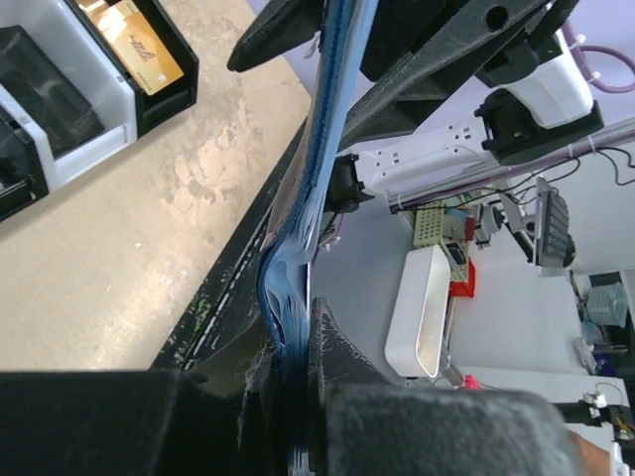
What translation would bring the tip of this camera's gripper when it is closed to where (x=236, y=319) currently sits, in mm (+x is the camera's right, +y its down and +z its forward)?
(-114, 87, 401)

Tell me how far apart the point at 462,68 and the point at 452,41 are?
1.21 inches

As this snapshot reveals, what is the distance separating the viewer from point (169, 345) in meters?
0.47

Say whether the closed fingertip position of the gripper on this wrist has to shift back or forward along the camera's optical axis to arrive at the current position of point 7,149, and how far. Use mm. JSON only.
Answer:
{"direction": "forward", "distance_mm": 185}

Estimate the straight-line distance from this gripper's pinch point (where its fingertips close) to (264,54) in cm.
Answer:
9.9

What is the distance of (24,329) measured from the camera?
1.169 ft

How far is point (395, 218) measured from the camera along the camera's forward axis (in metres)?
1.01

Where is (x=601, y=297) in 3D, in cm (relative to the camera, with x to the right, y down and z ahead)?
(197.2, 39.2, 269.4)

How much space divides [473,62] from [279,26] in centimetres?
8.7

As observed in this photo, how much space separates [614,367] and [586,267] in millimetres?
755

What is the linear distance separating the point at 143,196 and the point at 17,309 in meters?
0.18

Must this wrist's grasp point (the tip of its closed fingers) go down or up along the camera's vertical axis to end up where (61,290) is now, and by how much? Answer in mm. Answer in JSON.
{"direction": "down", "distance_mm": 24}

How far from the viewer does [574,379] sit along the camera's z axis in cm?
230.0

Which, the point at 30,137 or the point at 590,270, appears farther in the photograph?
the point at 590,270

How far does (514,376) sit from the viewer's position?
99.33 inches

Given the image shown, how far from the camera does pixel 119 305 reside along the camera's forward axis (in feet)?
1.41

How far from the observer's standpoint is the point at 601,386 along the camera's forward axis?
86.80 inches

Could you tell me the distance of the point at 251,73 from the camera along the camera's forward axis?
27.41 inches

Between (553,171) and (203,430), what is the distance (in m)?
0.95

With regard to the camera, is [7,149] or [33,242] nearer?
[7,149]

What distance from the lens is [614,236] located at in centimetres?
261.2

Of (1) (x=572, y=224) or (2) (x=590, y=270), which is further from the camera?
(2) (x=590, y=270)

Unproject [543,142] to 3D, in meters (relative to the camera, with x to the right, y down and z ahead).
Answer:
(0.270, -0.121, 0.468)

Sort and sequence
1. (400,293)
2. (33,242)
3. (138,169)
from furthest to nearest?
(400,293) → (138,169) → (33,242)

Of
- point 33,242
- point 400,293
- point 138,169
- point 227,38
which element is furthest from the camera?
point 400,293

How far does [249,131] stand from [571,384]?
2.52 metres

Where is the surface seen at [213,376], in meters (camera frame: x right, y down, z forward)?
(-0.021, 0.026, 0.074)
